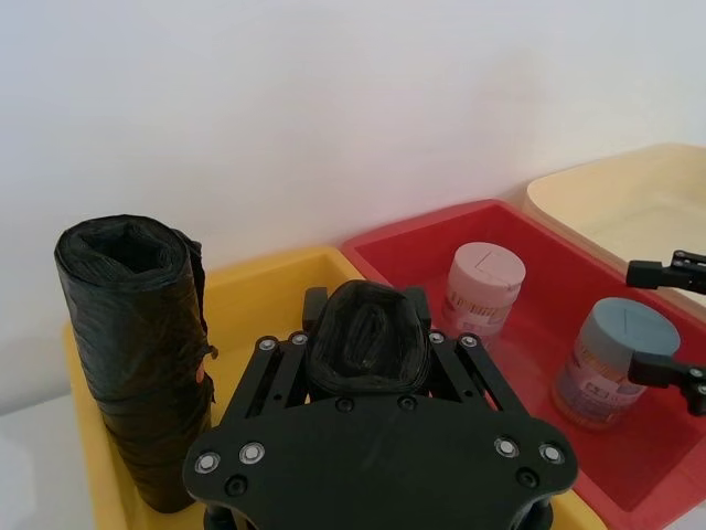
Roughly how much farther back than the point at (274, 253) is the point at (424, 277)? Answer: 8.7 centimetres
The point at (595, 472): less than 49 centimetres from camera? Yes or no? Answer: yes
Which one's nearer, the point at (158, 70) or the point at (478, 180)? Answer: the point at (158, 70)
